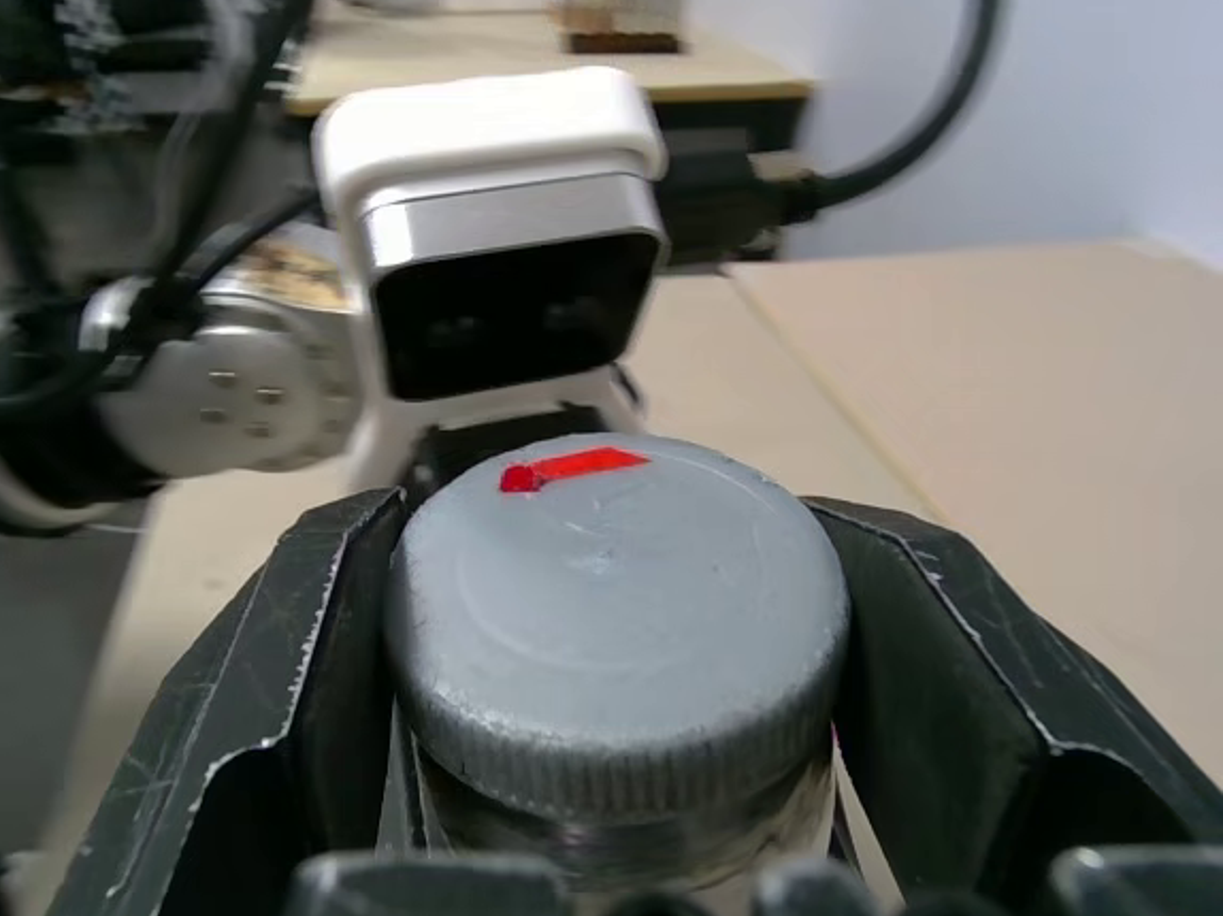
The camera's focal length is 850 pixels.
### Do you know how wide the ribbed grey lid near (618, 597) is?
0.042 m

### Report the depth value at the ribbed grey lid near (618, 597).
0.082 m

